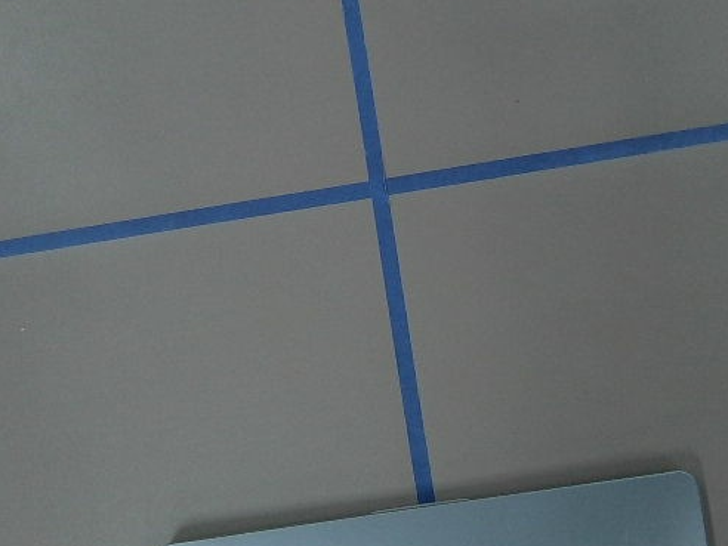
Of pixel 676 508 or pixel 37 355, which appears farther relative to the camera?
pixel 37 355

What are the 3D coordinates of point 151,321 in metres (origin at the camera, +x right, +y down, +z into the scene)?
(-0.128, 0.029, 0.415)

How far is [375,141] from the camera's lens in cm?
40.7

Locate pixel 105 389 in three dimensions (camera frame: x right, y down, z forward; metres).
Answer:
(-0.156, 0.071, 0.417)

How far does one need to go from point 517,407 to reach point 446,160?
0.494 ft

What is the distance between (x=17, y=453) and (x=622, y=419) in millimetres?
363

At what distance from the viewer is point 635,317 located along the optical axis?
39.4cm

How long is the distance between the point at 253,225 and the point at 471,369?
0.154 metres

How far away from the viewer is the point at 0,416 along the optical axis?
0.421m

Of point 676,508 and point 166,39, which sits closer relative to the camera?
point 676,508

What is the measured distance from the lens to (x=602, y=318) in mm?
395

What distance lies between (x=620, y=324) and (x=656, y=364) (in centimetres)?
3.1

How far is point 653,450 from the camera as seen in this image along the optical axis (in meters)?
0.392

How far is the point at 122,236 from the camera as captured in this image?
0.418m

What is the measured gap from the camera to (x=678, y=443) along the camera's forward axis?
1.281 ft

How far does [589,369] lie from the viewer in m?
0.395

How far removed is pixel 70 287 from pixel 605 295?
319 mm

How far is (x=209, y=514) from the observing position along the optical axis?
41.0cm

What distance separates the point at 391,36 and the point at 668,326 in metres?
0.234

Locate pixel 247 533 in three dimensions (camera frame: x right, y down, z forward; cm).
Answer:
(-6.9, 15.4, 40.4)

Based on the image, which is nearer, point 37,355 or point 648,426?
point 648,426
